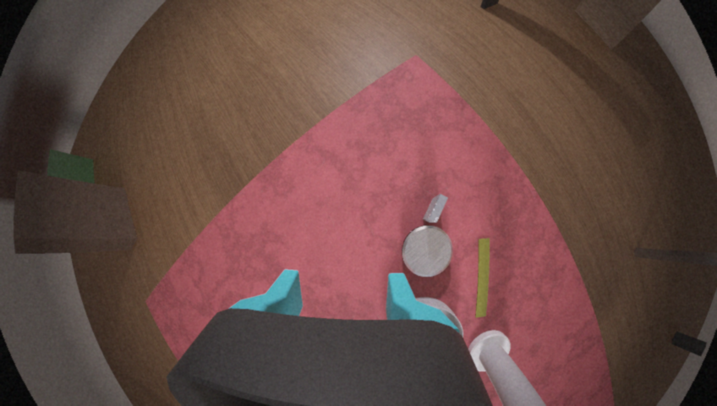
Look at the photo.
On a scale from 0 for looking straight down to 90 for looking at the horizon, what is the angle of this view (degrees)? 10 degrees
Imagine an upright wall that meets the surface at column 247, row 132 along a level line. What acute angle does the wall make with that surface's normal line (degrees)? 0 degrees
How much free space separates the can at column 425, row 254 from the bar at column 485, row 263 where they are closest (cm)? 5.7 cm
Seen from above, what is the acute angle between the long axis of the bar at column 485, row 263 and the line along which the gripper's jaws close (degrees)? 87 degrees
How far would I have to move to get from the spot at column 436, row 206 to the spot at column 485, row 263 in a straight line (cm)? 16.3 cm
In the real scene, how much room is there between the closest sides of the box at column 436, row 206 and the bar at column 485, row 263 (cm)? 9.7 cm
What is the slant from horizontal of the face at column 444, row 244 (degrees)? 1 degree
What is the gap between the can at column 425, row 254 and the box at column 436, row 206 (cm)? 0.6 cm
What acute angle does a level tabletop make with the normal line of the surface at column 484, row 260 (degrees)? 90 degrees
